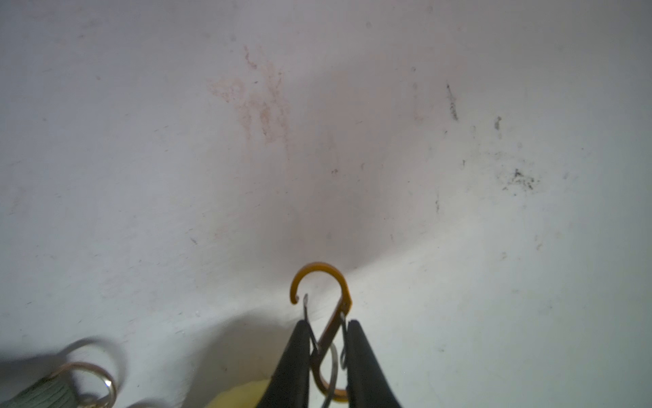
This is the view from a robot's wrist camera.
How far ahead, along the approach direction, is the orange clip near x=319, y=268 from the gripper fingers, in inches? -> Approximately 1.5 inches.
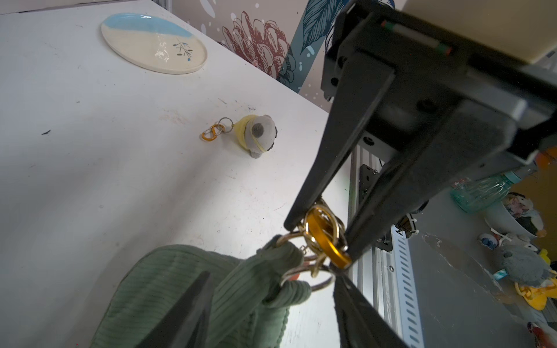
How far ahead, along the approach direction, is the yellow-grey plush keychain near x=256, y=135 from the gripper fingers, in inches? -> Approximately 10.2 inches.
